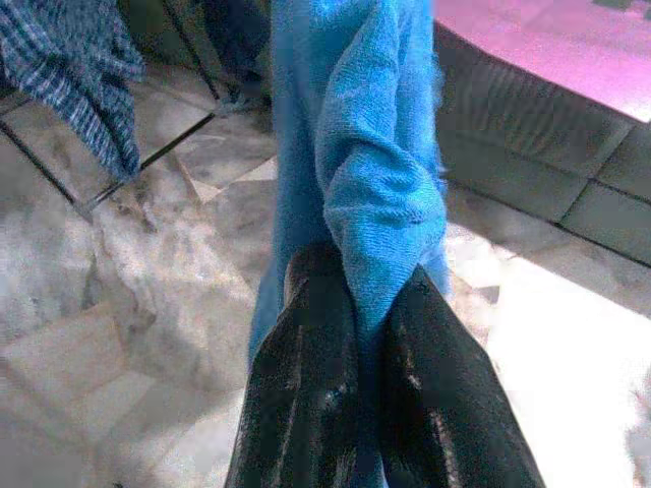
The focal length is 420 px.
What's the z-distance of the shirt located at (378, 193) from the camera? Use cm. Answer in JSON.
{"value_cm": 7.1}
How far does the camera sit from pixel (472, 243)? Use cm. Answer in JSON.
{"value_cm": 103.4}
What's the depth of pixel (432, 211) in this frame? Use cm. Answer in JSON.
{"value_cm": 7.6}
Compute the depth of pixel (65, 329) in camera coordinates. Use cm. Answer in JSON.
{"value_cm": 89.3}
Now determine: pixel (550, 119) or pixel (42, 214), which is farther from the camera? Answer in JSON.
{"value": "pixel (42, 214)"}
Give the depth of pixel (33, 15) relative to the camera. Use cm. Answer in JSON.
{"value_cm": 48.1}
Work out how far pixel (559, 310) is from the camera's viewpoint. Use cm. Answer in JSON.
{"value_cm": 92.7}
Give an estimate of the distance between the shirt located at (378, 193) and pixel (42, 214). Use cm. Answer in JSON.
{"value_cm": 126.5}
